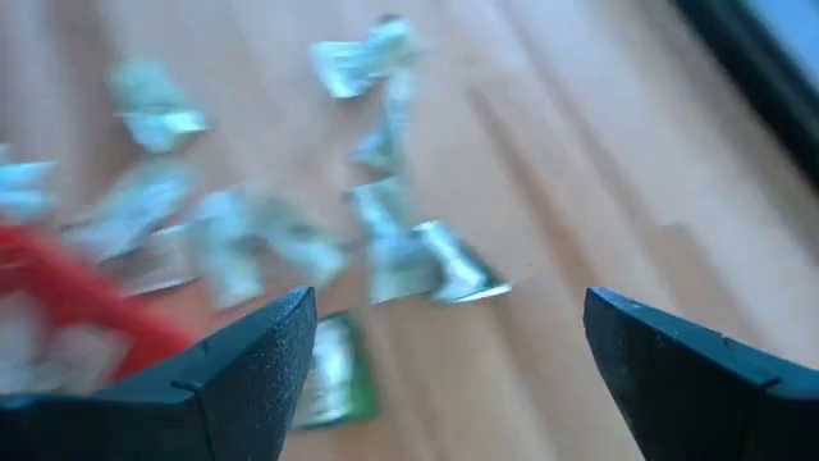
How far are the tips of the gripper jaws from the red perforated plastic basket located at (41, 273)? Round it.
Roughly 9 in.
